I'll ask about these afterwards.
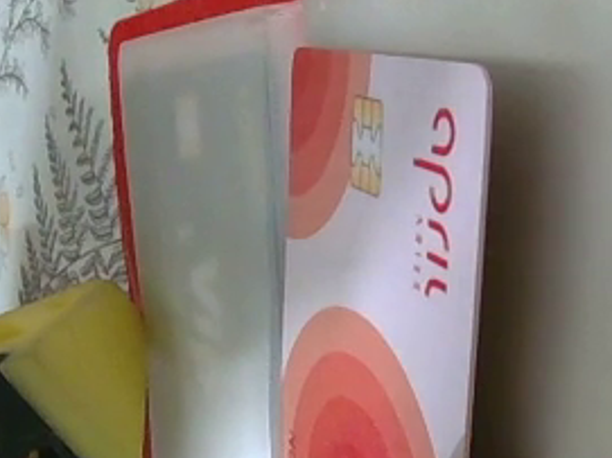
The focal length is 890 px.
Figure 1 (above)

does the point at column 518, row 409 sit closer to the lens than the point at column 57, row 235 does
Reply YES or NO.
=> YES
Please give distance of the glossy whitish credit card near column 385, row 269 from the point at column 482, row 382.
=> around 0.017 m
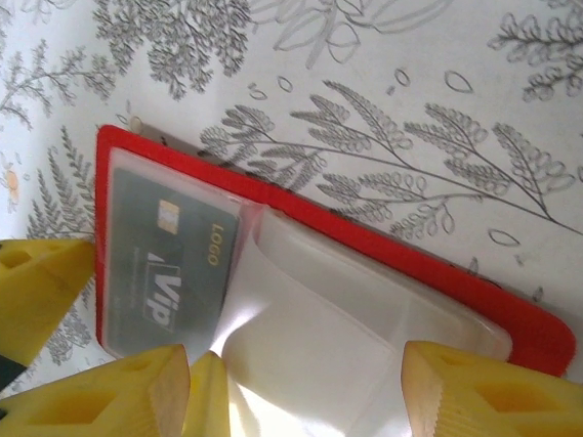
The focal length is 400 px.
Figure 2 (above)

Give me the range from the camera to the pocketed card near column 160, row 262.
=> around 0.147 m
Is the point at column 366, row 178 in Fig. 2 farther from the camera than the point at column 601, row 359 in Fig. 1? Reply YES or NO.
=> YES
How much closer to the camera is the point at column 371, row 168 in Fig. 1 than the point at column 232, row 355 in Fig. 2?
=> 0.036 m
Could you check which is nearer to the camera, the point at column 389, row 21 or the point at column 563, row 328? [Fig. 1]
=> the point at column 563, row 328
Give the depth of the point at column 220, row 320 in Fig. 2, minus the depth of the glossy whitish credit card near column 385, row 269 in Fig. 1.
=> 0.039 m
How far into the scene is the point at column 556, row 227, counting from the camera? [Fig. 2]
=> around 0.085 m
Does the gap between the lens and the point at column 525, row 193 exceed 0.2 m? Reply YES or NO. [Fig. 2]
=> NO
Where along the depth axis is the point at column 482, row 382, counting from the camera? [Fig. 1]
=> around 0.098 m
